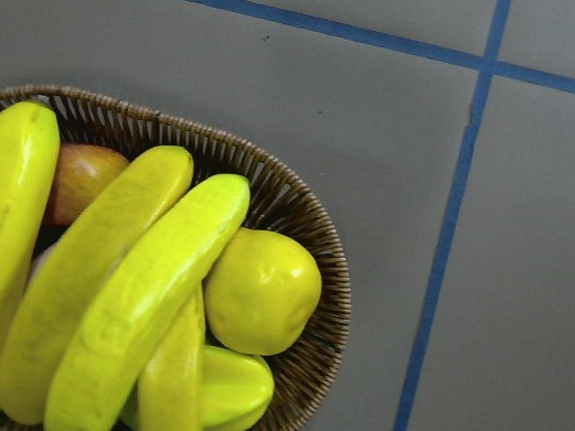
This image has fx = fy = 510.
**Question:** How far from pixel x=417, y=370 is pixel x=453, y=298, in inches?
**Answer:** The Euclidean distance from pixel x=453, y=298 to pixel x=417, y=370 measures 2.3 in.

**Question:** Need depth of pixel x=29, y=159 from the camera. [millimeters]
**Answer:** From the lens, pixel x=29, y=159 is about 281 mm away.

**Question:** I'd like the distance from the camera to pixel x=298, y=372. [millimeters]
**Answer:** Relative to the camera, pixel x=298, y=372 sits at a depth of 345 mm.

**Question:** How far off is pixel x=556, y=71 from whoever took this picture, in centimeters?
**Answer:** The z-distance from the camera to pixel x=556, y=71 is 36.8 cm.

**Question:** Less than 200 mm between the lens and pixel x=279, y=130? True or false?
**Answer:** False

